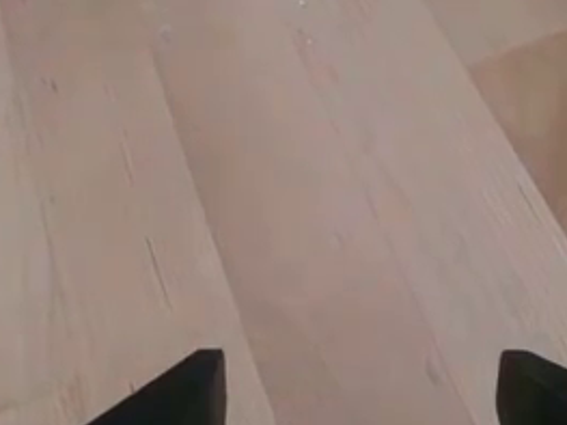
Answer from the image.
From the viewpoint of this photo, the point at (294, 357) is 19 centimetres away.
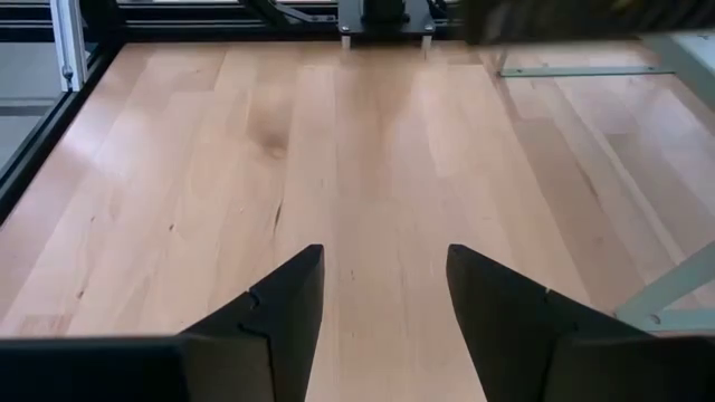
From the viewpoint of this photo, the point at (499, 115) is 40 centimetres away.
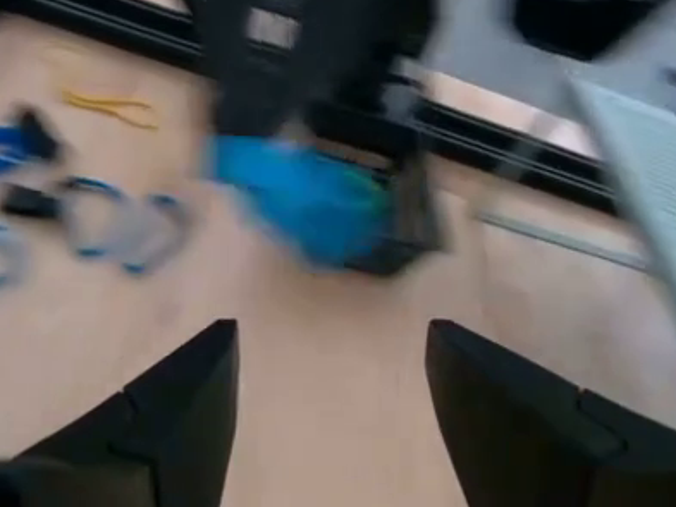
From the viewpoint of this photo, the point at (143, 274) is 37 centimetres away.
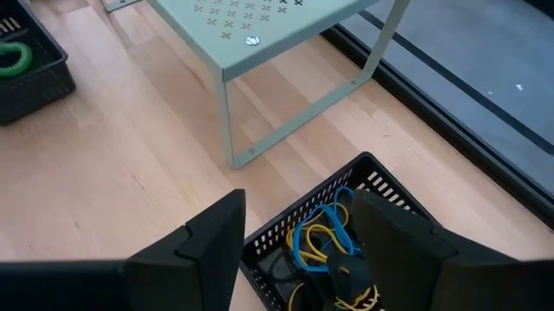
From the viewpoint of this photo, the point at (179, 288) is 5 centimetres away.
